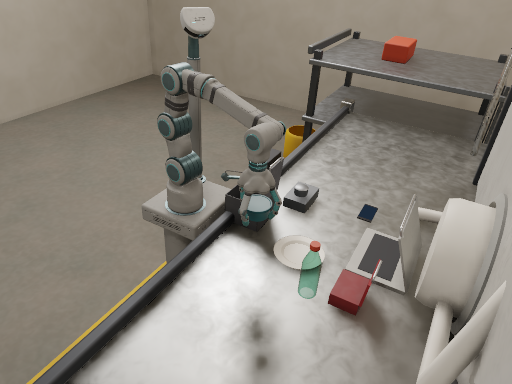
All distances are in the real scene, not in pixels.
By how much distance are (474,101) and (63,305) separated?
4238 millimetres

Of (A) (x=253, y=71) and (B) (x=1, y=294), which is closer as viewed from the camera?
(B) (x=1, y=294)

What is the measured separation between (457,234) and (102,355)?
41.94 inches

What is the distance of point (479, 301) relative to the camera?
1.05 metres

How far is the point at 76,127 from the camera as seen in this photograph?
4.41 m

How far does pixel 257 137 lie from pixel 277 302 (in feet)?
1.85

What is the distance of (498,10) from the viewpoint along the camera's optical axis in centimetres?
378.3

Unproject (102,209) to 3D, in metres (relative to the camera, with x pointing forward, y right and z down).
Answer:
(3.161, -1.213, 0.138)

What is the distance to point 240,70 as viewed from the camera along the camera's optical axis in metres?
5.43

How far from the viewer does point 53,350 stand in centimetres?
209.4

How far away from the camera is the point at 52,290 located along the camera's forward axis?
7.987 feet

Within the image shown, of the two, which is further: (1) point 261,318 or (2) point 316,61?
(2) point 316,61

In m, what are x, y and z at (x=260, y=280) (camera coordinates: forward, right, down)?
(1.434, 0.016, 0.317)

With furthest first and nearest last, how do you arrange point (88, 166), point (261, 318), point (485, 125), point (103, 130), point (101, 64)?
point (101, 64) → point (103, 130) → point (88, 166) → point (485, 125) → point (261, 318)

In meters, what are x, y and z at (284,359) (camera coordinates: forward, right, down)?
(1.171, 0.083, 0.490)

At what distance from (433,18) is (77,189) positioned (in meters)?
3.81

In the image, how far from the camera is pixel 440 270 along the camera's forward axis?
3.700ft

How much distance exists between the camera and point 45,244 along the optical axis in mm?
2778

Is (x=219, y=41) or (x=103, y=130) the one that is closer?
(x=103, y=130)

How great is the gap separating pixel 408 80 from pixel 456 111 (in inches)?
42.56

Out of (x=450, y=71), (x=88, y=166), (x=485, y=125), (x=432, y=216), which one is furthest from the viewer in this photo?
(x=88, y=166)

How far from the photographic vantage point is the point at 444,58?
125.87 inches

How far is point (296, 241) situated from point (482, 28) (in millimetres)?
3559
